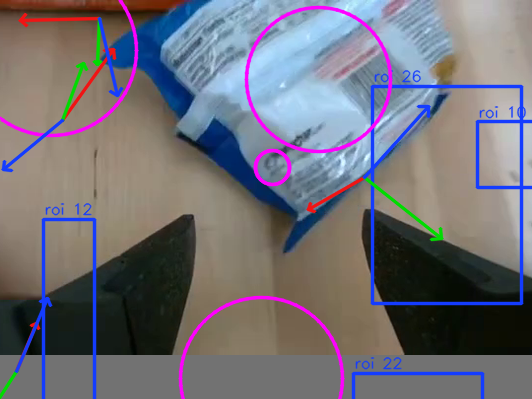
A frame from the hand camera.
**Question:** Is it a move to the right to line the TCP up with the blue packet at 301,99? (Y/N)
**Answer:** Y.

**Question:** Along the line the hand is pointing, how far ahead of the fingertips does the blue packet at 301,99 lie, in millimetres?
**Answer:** 30

